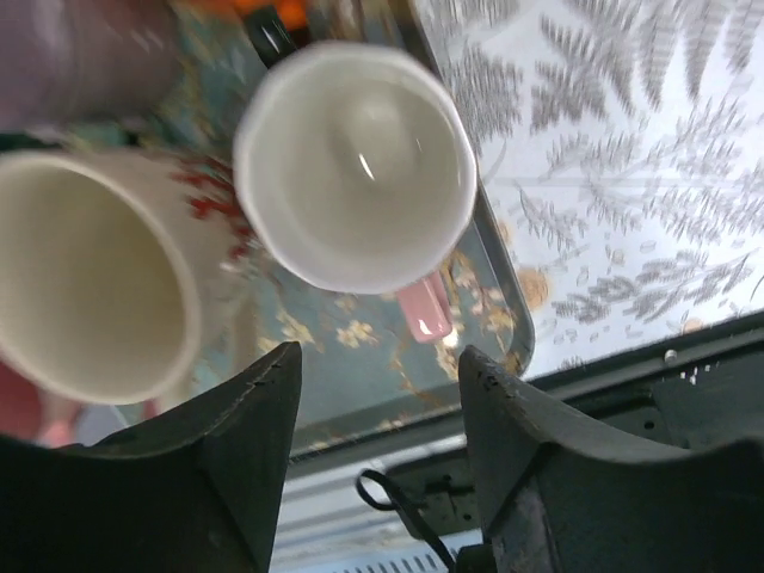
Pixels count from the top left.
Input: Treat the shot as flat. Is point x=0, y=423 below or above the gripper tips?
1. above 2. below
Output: 2
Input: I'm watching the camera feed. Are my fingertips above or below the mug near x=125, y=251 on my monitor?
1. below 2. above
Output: 1
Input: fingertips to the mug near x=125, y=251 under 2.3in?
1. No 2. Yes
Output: 1
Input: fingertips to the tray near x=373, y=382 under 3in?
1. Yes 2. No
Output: 2
